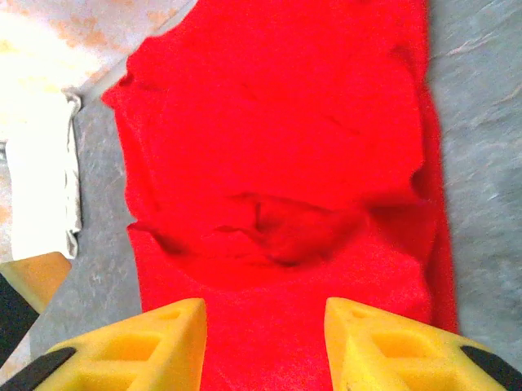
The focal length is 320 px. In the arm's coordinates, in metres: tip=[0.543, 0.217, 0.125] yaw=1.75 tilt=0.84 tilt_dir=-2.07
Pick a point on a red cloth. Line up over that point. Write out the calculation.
Red cloth: at (278, 125)
Going straight down, the gripper lands at: (379, 267)
Error right in the picture ≈ -0.062 m
Error up in the picture ≈ 0.081 m
Picture right, in the arm's axes = (cos(yaw), sin(yaw)) = (cos(1.75), sin(1.75)) = (-0.178, 0.984)
Picture up, in the arm's axes = (-sin(yaw), cos(yaw)) = (-0.984, -0.178)
Move = error right × picture right + error up × picture up = -0.062 × (-0.178, 0.984) + 0.081 × (-0.984, -0.178) = (-0.069, -0.075) m
New position = tip + move = (0.543, 0.217) + (-0.069, -0.075) = (0.474, 0.142) m
Distance to move = √((-0.069)² + (-0.075)²) = 0.102 m
Already lined up (within 0.02 m)? 0.102 ≥ 0.02, so no
